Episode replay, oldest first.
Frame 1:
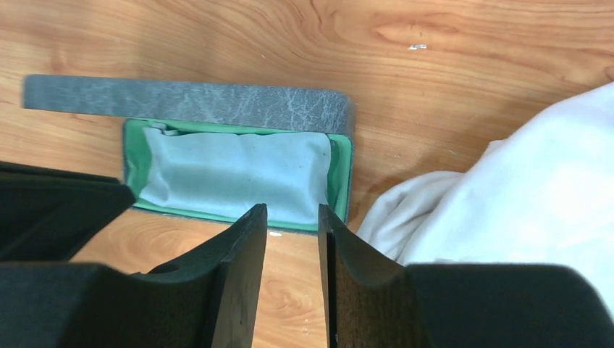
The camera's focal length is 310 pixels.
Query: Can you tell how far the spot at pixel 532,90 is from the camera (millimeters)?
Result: 175 mm
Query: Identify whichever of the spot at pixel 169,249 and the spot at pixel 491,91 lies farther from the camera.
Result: the spot at pixel 169,249
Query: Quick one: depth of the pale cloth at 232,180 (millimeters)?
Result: 213 mm
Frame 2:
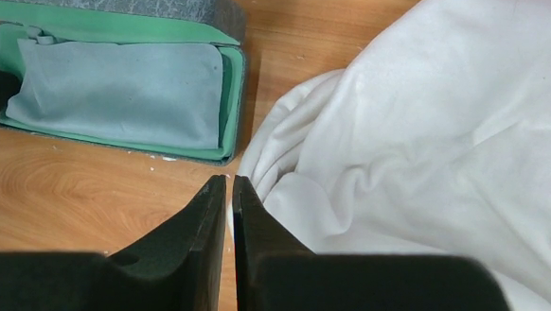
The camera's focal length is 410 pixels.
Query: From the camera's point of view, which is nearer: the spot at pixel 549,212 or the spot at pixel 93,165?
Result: the spot at pixel 549,212
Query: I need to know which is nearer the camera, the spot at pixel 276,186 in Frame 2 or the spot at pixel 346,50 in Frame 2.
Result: the spot at pixel 276,186 in Frame 2
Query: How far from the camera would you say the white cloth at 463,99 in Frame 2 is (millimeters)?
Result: 179 mm
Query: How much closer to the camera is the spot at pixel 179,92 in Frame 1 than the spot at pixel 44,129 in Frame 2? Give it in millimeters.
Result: 108 mm
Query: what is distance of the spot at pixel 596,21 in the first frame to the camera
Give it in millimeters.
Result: 164 mm
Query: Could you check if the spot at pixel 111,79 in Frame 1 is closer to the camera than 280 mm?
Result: yep
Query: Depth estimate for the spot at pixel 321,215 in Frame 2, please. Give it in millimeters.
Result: 185 mm
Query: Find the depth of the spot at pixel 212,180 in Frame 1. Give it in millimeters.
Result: 216 mm
